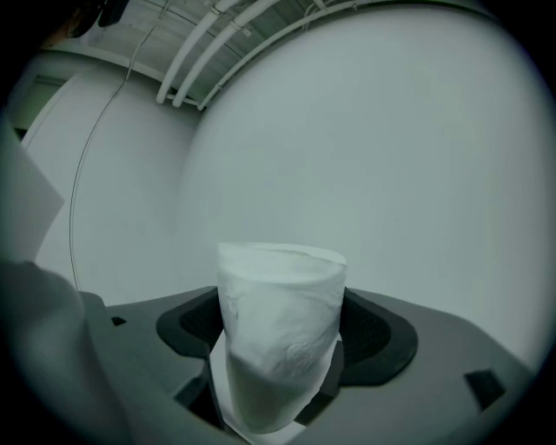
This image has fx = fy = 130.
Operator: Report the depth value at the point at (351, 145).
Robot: The point at (351, 145) lies at roughly 0.175 metres from the camera.
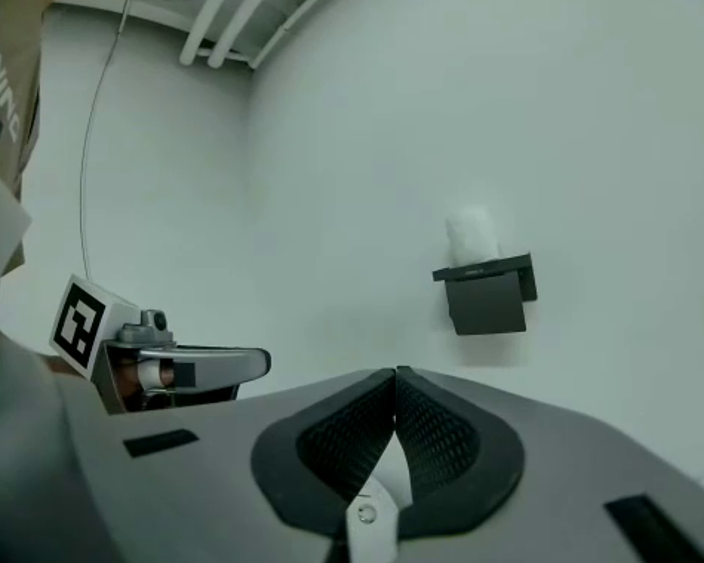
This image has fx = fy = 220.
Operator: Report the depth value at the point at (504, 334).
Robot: The point at (504, 334) lies at roughly 0.397 metres from the camera.
